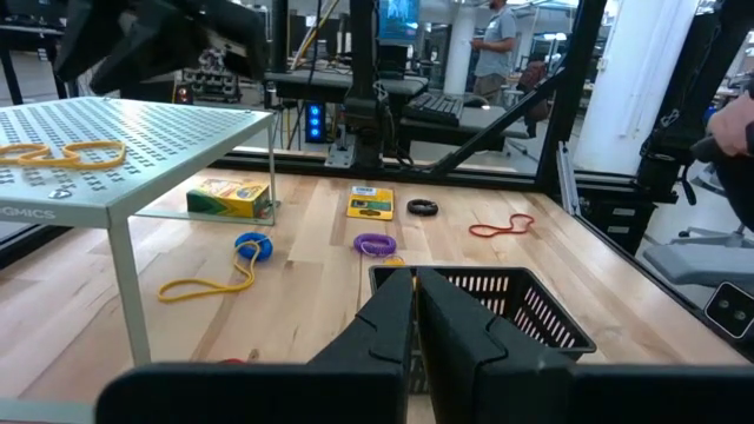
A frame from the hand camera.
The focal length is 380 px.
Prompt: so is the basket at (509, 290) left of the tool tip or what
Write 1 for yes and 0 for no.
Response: 0

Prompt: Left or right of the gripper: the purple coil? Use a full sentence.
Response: To reach the purple coil, the hand has to go left.

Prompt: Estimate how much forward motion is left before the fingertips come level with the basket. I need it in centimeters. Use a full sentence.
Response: Counting only the direction the gripper points, the basket is ahead of the jaw tips by 22.9 cm.

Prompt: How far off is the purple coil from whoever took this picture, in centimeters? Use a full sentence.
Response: The distance between the lens and the purple coil is 50.0 cm.

